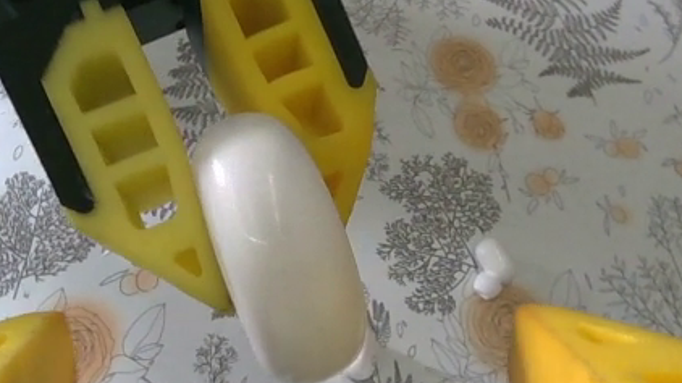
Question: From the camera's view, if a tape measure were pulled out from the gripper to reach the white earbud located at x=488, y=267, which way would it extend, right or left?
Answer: right

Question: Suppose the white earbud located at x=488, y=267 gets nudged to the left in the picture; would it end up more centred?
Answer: yes

